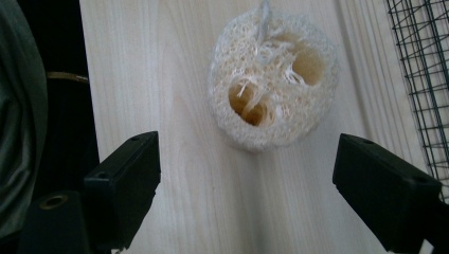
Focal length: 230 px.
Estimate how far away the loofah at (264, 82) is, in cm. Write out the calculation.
Actual size ≈ 6.0 cm
Edges: (225, 130), (312, 25)
Apparent size = √((312 − 225)² + (130 − 25)²) = 136 px
Depth = focal length × actual size / apparent size = 230 × 6.0 / 136 = 10.1 cm
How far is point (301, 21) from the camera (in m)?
0.100
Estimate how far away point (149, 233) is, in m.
0.174
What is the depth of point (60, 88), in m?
0.290
